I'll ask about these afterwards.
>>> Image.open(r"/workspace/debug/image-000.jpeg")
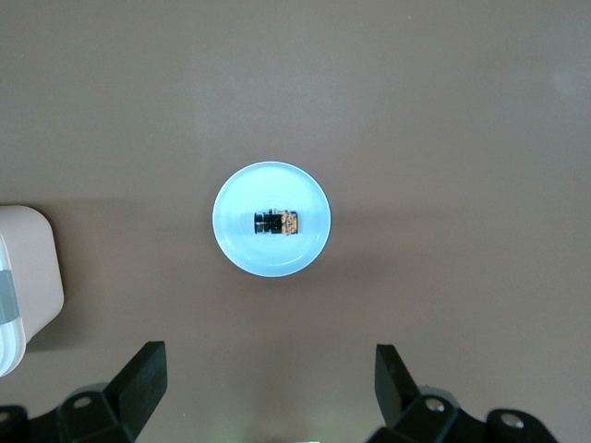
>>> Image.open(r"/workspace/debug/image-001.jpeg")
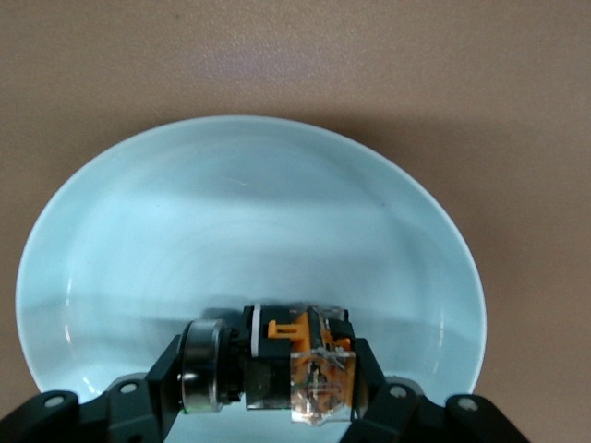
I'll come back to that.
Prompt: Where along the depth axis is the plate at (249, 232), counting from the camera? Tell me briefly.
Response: 146 mm.

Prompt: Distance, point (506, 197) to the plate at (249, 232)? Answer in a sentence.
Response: The distance is about 104 mm.

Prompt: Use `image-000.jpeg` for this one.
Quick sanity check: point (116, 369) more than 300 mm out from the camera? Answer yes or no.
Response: yes

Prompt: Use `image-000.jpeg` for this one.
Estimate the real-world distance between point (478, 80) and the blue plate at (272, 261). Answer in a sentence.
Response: It's about 431 mm.

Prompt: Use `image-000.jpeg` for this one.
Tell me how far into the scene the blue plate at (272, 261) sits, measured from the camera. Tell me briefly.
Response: Somewhere near 595 mm.

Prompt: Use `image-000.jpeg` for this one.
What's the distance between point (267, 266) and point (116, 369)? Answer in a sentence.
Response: It comes to 333 mm.

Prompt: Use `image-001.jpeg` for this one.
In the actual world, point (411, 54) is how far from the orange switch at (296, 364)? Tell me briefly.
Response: 117 mm or so.

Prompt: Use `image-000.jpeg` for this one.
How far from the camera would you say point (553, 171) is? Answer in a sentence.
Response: The depth is 576 mm.

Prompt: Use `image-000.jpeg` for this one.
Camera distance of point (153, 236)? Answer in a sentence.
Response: The camera is 583 mm from point (153, 236).

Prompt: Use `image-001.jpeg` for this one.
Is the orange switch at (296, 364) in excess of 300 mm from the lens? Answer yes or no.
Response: no

